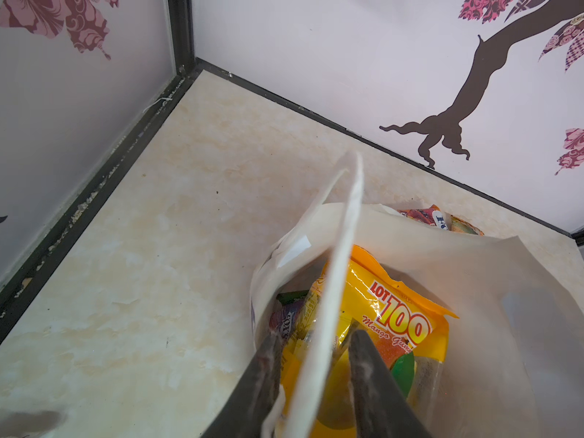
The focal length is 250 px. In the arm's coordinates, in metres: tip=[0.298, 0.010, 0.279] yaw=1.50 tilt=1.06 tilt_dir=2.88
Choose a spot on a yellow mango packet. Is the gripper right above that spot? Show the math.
Yellow mango packet: pixel (388, 314)
Spot straight below the gripper: (244, 367)
Error right in the image ≈ 0.091 m
Error up in the image ≈ 0.030 m
Image right, in the arm's axes = (cos(yaw), sin(yaw)) = (cos(1.50), sin(1.50)) = (0.071, 0.997)
Image up, in the arm's axes = (-sin(yaw), cos(yaw)) = (-0.997, 0.071)
Move = error right × image right + error up × image up = 0.091 × (0.071, 0.997) + 0.030 × (-0.997, 0.071) = (-0.023, 0.093) m
New position = tip + move = (0.298, 0.010) + (-0.023, 0.093) = (0.275, 0.103) m
Distance to move = √((-0.023)² + 0.093²) = 0.096 m
Lined up (within 0.02 m)? 0.096 ≥ 0.02, so no
